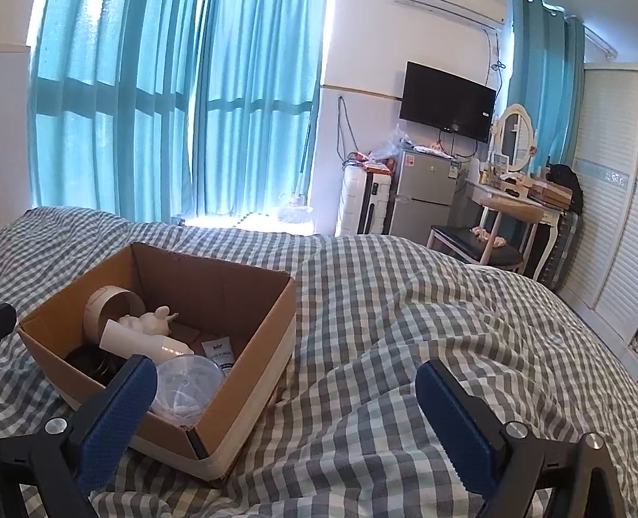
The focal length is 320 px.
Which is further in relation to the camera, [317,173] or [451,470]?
[317,173]

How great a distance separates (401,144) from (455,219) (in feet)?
2.181

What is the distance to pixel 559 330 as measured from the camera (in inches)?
17.29

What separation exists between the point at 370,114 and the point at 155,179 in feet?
4.959

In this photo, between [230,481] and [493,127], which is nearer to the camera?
[230,481]

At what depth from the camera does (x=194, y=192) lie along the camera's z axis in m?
2.334

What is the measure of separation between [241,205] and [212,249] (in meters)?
2.030

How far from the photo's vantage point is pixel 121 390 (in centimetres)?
7.2

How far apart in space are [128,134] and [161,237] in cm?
113.4

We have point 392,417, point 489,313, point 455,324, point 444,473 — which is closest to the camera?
point 444,473

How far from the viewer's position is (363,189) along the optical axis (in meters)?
1.935

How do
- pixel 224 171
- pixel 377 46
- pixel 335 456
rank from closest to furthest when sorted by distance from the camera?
pixel 335 456 → pixel 377 46 → pixel 224 171

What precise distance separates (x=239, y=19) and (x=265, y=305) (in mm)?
2464

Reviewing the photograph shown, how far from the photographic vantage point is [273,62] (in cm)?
205.1

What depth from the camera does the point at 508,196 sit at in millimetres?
1863

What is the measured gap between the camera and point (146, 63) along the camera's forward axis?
1.286 metres

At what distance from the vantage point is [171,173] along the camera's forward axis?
187.3 centimetres

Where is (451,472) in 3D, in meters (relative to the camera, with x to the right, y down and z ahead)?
(0.084, 0.128, 0.153)

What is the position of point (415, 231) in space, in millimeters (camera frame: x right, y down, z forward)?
(635, -179, 2059)

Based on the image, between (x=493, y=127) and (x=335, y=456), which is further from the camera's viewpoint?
(x=493, y=127)

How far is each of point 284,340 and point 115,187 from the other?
1.447m

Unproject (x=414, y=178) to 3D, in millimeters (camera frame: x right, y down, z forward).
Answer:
(605, -505, 1933)

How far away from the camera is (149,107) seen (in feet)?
4.764
